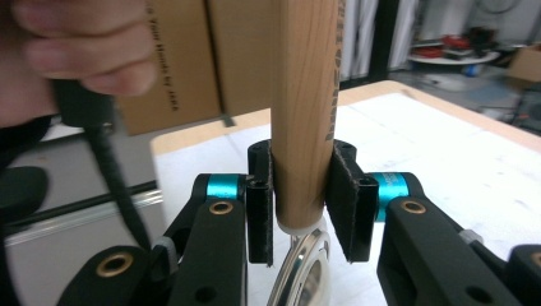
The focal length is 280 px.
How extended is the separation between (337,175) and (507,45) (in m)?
3.640

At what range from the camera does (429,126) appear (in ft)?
1.539

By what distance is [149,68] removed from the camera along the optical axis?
14.9cm

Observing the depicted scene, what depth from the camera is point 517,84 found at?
7.350 feet

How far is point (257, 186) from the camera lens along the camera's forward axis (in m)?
0.079

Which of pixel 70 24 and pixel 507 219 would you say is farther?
pixel 507 219

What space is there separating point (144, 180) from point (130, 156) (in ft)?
0.939

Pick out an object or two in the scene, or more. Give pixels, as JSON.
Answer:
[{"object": "shiny metal ring", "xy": [300, 270]}]

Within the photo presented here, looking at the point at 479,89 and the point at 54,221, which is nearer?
the point at 54,221

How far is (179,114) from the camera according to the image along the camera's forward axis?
1.846 m

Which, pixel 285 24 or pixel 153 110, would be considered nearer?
pixel 285 24

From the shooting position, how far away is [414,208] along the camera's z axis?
0.072 metres

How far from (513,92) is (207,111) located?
93.26 inches

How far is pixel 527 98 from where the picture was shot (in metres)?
1.433

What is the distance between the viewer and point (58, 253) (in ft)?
3.683

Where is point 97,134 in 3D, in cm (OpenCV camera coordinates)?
(-9.4, -1.0, 15.0)

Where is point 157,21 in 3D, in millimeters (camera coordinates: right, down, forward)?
(-625, -732, 1531)

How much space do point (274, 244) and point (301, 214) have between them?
0.196 metres
